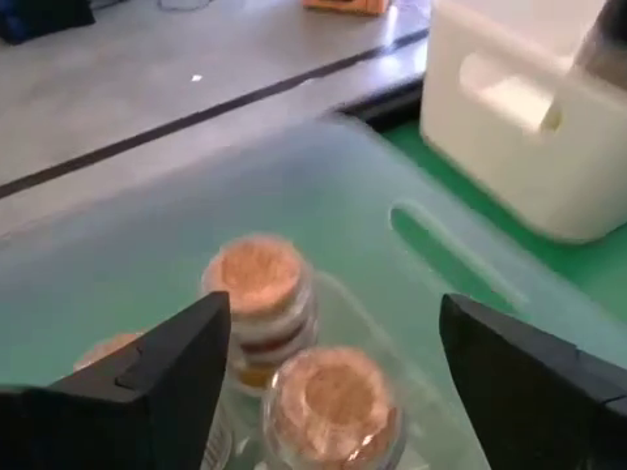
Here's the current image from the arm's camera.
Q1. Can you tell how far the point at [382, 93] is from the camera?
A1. 10.7 inches.

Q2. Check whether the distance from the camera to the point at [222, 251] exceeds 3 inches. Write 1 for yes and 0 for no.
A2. 1

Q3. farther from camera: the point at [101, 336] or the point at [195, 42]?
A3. The point at [195, 42].

